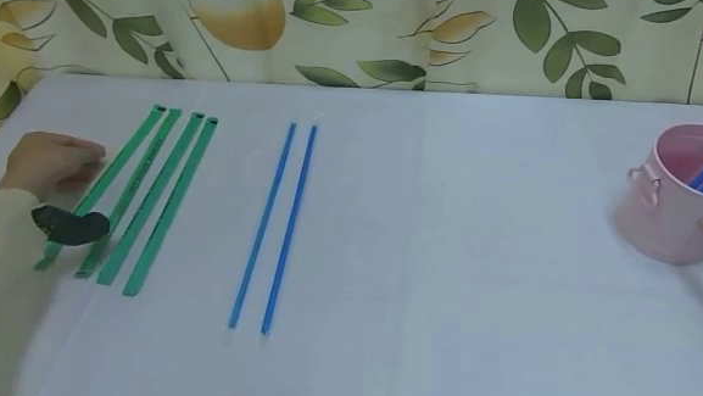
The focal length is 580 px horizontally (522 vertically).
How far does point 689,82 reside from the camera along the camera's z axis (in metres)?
0.635

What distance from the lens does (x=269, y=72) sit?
27.26 inches

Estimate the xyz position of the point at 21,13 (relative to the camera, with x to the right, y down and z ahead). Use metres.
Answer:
(-0.375, -0.233, 0.650)

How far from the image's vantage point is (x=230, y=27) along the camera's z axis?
2.077ft

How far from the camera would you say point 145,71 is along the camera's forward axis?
0.715 meters

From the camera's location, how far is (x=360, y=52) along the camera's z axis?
0.648m

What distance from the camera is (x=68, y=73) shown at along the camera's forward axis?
2.445 feet

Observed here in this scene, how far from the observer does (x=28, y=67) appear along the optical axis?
2.394ft

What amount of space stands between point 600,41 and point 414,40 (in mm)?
200

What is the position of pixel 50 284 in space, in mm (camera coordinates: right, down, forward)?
(-263, 79, 546)

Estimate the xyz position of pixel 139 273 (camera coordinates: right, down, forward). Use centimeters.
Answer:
(-18.9, 7.1, 55.3)

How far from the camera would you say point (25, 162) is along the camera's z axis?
1.704 feet

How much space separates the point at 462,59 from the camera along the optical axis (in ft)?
2.116

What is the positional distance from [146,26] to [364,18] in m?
0.246
